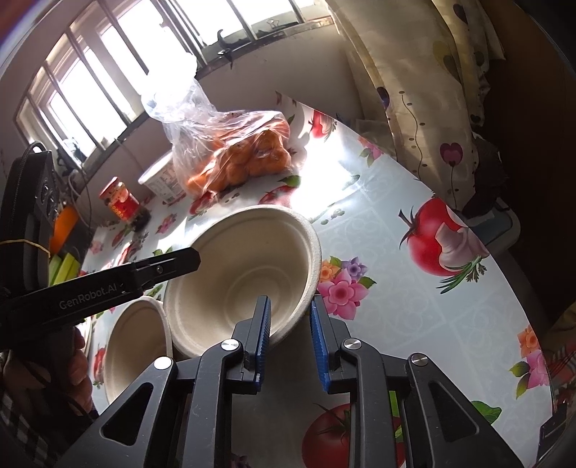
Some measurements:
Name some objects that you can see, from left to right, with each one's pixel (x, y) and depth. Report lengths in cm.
1. red jar: [116, 195], 37.5 cm
2. white paper cup: [160, 178], 38.2 cm
3. plastic bag of oranges: [214, 151], 33.0 cm

